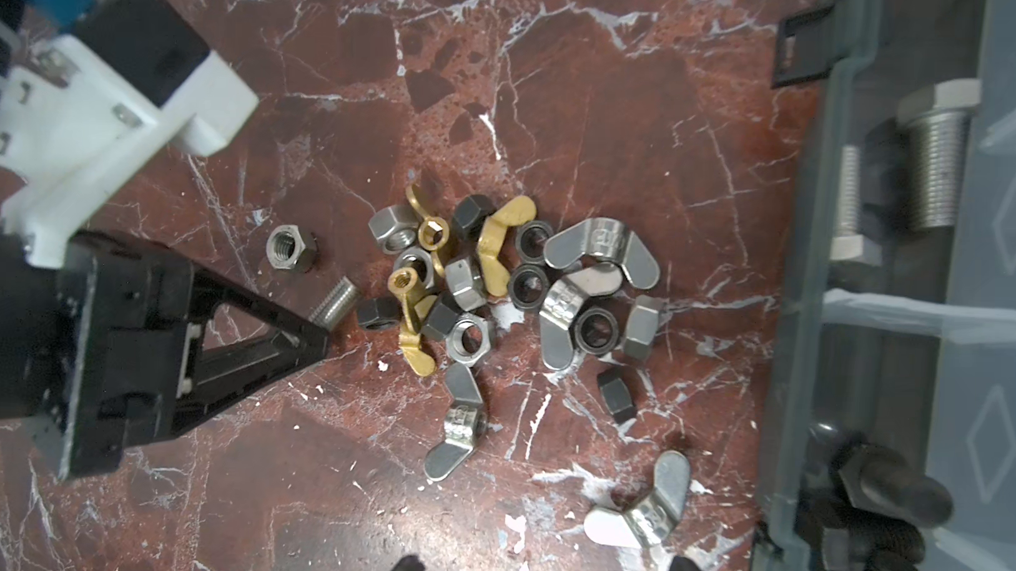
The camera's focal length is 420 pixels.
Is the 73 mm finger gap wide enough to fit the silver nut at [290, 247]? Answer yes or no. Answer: yes
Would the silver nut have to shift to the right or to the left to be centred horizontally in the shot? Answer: right
